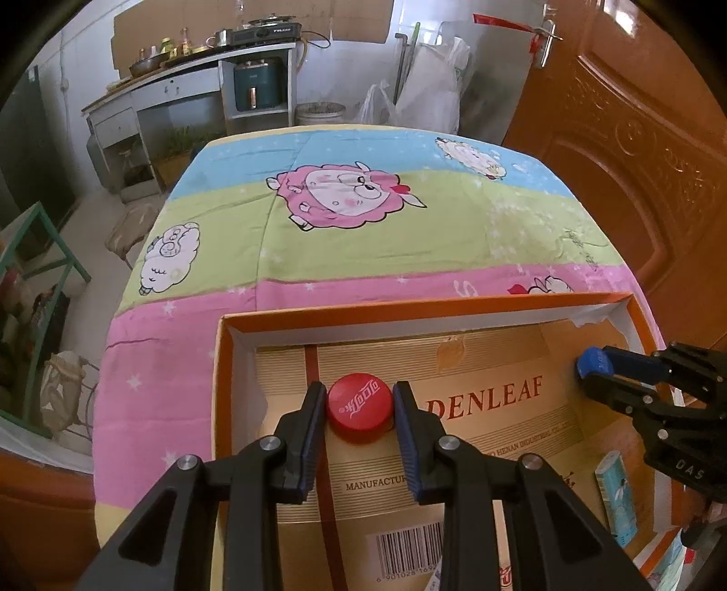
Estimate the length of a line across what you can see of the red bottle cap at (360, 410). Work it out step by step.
Real size ≈ 2.8 cm
Edges: (356, 372), (363, 436)
Size in the image = √((363 - 356)² + (436 - 372)²) = 64 px
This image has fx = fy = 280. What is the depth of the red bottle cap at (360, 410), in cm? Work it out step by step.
Distance from the camera = focal length × real size / size in the image = 280 × 2.8 / 64 = 12.2 cm
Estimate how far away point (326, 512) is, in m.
0.099
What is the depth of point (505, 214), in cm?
23.1
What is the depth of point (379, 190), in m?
0.225
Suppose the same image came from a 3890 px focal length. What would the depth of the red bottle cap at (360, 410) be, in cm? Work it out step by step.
Distance from the camera = focal length × real size / size in the image = 3890 × 2.8 / 64 = 170.2 cm
